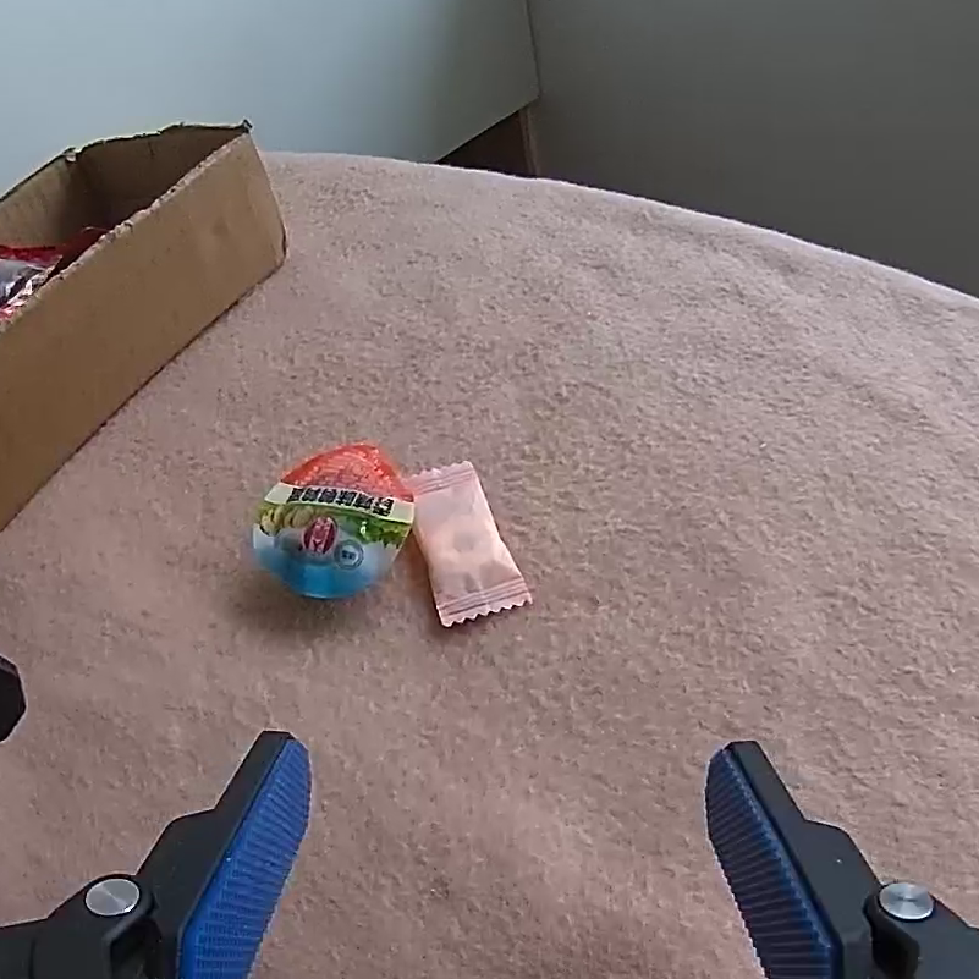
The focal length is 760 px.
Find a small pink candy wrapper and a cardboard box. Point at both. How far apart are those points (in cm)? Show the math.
Small pink candy wrapper: pixel (473, 575), depth ~ 18.2 cm
Cardboard box: pixel (188, 205), depth ~ 23.9 cm
Offset in the image plane ~ 17.2 cm
Depth offset = 23.9 - 18.2 = 5.7 cm
Total distance = sqrt(offset in the image plane**2 + depth offset**2) = sqrt(17.2**2 + 5.7**2) = 18.1 cm
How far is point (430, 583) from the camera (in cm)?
18.2
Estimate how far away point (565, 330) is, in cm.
23.8
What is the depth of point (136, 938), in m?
0.068
